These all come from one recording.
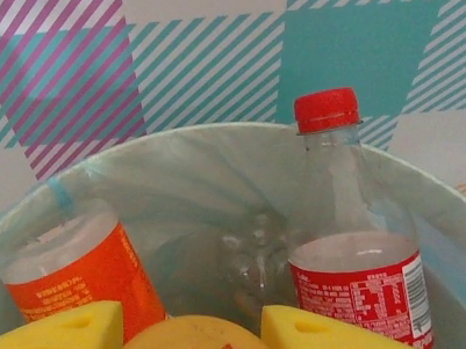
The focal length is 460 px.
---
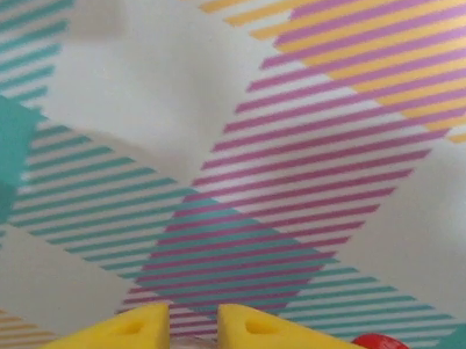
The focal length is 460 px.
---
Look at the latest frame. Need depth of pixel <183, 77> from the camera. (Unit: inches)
8.2
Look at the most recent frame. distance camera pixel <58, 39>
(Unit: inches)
8.1
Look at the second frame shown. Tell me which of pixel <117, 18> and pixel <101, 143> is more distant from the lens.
pixel <101, 143>
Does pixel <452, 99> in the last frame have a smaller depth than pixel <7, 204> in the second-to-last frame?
yes
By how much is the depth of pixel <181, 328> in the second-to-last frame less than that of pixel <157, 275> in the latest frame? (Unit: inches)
7.9
